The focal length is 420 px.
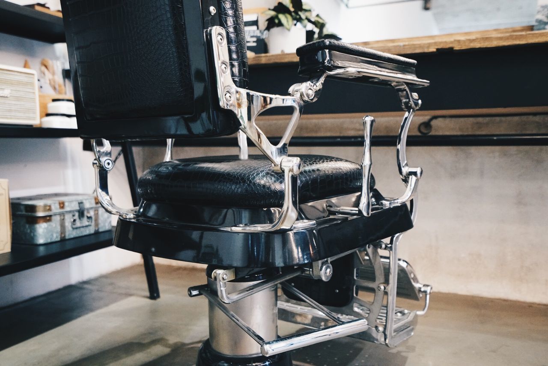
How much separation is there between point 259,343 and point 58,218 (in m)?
1.24

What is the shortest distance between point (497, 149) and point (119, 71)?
1723 mm

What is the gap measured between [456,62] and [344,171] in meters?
0.72

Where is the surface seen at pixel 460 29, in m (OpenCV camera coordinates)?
(0.90, -0.74, 2.02)

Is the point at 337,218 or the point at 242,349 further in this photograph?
the point at 242,349

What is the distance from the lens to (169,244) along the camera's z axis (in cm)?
80

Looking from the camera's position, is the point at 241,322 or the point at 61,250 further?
the point at 61,250

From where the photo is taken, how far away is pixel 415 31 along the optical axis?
6.89 ft

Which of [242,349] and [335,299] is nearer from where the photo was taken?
[242,349]

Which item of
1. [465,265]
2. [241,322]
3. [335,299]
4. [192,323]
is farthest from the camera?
[465,265]

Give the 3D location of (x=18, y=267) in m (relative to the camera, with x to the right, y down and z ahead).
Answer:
(-0.86, 0.28, 1.41)

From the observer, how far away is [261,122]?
231 cm

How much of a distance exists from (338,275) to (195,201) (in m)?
0.69

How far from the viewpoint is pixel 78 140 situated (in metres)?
2.25

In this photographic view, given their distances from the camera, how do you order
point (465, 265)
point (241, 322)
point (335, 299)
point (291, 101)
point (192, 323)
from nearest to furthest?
point (291, 101), point (241, 322), point (335, 299), point (192, 323), point (465, 265)

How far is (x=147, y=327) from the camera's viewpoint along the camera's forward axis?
1663 millimetres

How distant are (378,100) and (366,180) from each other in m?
0.71

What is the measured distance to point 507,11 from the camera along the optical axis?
1.95m

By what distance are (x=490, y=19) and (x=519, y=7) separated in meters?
0.13

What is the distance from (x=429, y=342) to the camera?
4.94 feet

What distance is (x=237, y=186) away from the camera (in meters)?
0.75

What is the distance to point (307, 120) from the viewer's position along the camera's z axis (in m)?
2.24

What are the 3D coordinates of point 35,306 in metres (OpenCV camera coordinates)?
(-1.09, 0.56, 1.92)
